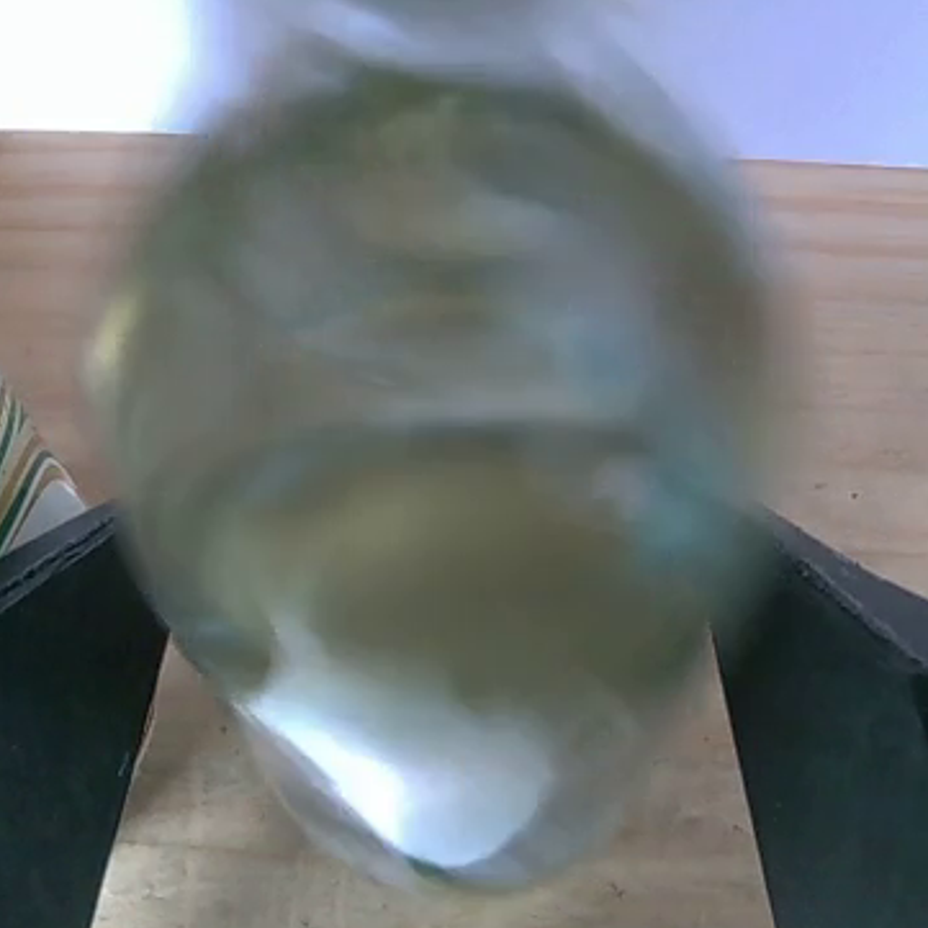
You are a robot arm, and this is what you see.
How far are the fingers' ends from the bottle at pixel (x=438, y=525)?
about 4.0cm

